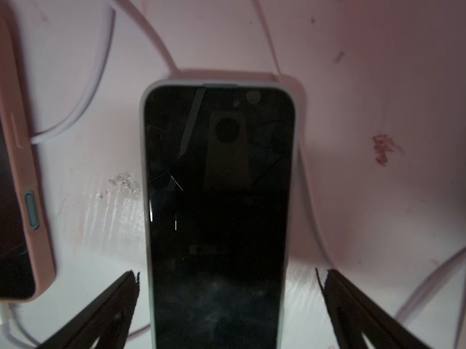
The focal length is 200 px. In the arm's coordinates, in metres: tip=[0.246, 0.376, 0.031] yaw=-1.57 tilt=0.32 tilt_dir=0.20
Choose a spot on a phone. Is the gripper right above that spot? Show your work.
Phone: pixel (218, 133)
Going straight down, the gripper lands at: (229, 270)
Gap right in the picture ~ -0.007 m
Gap up in the picture ~ 0.067 m
Picture right, in the arm's axes = (cos(yaw), sin(yaw)) = (cos(-1.57), sin(-1.57)) = (0.001, -1.000)
Picture up, in the arm's axes = (-sin(yaw), cos(yaw)) = (1.000, 0.001)
Move = gap right * picture right + gap up * picture up = -0.007 * (0.001, -1.000) + 0.067 * (1.000, 0.001) = (0.067, 0.007) m
Goal = tip + move = (0.246, 0.376) + (0.067, 0.007) = (0.313, 0.383) m
Distance to move = sqrt(0.067**2 + 0.007**2) = 0.067 m
Lined up (within 0.02 m)? 0.067 >= 0.02, so no
